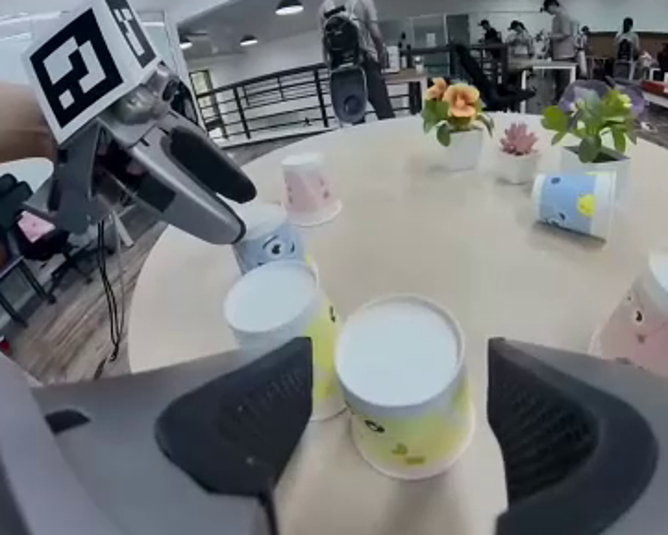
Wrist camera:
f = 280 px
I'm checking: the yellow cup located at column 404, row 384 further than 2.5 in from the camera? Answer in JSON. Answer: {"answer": true}
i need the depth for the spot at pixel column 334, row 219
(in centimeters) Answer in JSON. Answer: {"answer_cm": 36.8}
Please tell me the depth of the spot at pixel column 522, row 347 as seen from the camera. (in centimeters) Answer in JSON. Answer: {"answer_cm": 7.3}
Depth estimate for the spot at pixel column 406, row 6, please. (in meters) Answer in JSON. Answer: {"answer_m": 3.031}
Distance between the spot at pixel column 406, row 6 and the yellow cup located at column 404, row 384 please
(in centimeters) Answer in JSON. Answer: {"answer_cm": 505.8}
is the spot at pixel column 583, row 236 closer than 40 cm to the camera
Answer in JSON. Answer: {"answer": true}
